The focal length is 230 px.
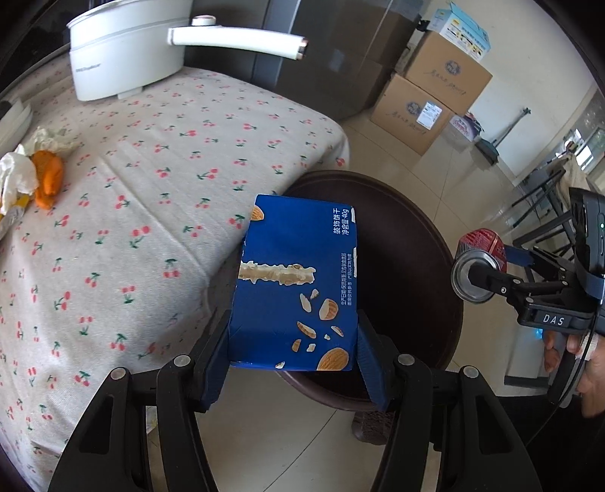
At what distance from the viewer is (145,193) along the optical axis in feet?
0.498

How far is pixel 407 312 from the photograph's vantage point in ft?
1.062

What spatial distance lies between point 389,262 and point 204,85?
406mm

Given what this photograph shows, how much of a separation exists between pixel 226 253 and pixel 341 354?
102 millimetres

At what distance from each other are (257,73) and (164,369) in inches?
21.34

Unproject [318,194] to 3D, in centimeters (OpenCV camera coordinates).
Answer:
(2.8, -7.2, 26.9)

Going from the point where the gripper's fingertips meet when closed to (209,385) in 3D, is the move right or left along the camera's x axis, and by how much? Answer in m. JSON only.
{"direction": "left", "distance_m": 0.029}

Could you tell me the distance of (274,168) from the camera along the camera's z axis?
0.644 ft

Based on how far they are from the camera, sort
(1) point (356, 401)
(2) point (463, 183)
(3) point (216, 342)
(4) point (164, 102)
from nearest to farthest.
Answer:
(3) point (216, 342)
(1) point (356, 401)
(4) point (164, 102)
(2) point (463, 183)

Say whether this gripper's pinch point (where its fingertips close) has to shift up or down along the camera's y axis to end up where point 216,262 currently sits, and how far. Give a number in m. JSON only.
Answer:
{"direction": "up", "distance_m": 0.030}

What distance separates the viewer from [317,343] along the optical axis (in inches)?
3.89

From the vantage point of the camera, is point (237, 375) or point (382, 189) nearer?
point (382, 189)

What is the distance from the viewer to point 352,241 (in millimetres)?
122

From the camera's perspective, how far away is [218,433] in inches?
12.55

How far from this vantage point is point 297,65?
37.3 centimetres

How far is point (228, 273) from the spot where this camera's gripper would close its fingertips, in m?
0.072

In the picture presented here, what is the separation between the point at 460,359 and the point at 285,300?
30.12 inches

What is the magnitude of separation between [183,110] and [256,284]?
0.836 feet

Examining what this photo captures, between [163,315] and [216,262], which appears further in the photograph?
[216,262]

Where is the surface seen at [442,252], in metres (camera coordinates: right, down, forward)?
(0.191, -0.004, 0.259)

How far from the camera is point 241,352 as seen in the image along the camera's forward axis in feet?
0.310

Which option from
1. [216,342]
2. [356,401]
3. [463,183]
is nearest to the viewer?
[216,342]

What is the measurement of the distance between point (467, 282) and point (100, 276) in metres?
0.278

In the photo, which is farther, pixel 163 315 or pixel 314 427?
pixel 314 427

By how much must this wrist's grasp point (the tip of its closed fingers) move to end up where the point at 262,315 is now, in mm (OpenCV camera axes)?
(-15, -8, -29)

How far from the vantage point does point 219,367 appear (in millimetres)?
79

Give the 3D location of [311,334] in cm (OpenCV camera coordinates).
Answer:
(0.7, 3.6, 10.0)
